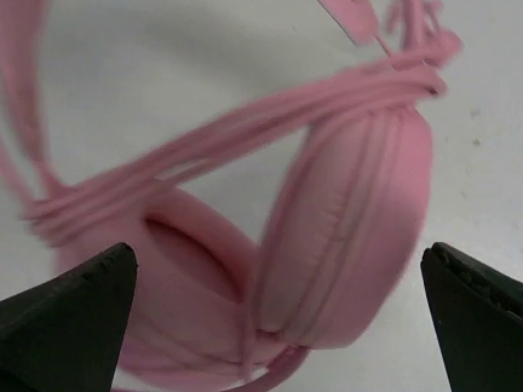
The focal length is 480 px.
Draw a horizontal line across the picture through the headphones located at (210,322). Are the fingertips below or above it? Above
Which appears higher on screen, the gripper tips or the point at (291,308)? The gripper tips
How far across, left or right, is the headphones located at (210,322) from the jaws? Left: 2.5 cm
